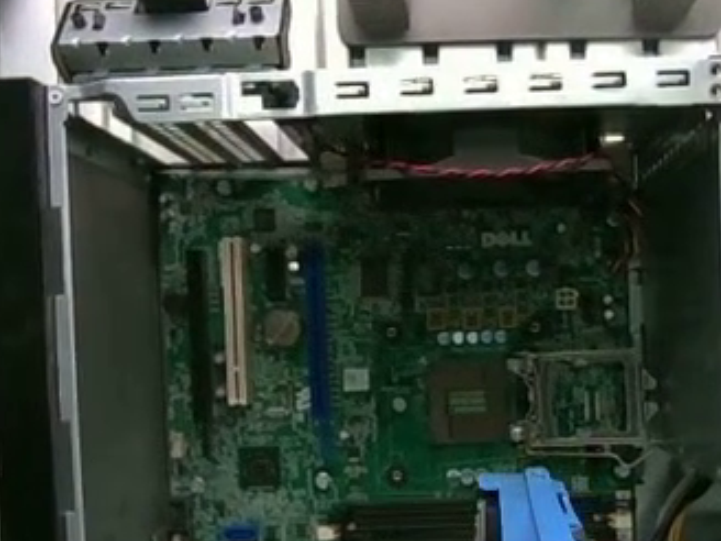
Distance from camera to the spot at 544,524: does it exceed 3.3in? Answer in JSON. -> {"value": true}
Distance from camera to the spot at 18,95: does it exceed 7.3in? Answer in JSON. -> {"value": true}
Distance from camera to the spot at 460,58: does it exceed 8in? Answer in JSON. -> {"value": true}
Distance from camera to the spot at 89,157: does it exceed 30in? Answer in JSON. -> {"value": false}
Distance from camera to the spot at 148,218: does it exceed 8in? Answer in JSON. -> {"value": true}
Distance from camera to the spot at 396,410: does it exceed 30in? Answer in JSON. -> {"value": false}
